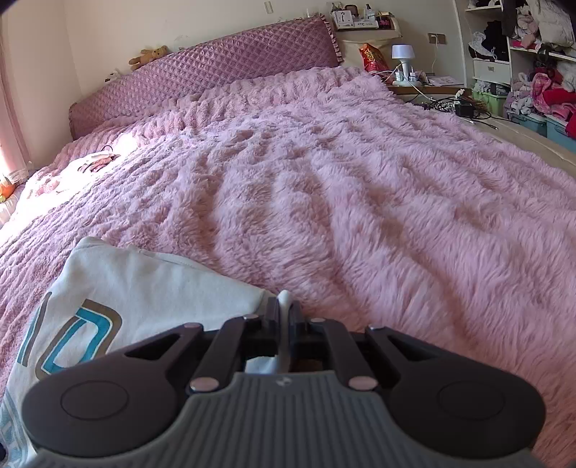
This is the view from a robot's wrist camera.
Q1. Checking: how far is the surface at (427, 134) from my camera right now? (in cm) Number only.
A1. 40.3

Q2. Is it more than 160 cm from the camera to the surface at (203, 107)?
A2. no

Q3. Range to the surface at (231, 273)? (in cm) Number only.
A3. 20.2

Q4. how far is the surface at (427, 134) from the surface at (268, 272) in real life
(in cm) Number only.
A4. 39.9

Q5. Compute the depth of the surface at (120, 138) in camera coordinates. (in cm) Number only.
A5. 118.0

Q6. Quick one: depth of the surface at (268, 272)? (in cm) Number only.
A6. 19.2

